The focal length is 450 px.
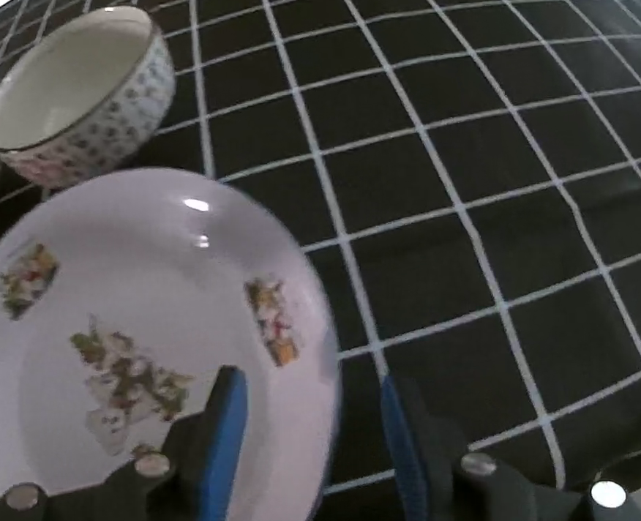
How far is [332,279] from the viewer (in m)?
0.180

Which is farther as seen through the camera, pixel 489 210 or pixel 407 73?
pixel 407 73

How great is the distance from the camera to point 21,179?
235mm

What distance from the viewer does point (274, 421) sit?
14.4cm

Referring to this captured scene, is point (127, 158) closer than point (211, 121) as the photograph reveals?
Yes

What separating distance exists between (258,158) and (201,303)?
0.261 ft

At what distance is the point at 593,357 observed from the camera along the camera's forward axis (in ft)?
0.487

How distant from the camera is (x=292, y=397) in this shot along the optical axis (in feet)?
0.462

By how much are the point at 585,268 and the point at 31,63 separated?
302 mm

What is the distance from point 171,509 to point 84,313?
5.32 inches

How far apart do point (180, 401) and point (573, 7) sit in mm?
338

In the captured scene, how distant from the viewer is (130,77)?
0.169 metres

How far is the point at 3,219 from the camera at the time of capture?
22.2 centimetres

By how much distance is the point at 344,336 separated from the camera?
168mm

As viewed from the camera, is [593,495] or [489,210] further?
[489,210]

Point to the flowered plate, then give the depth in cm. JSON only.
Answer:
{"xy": [137, 368], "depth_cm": 16.6}

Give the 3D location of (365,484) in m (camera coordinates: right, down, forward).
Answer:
(0.016, 0.078, 0.142)

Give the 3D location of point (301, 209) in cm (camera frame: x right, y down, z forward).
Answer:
(-0.8, -2.2, 19.6)
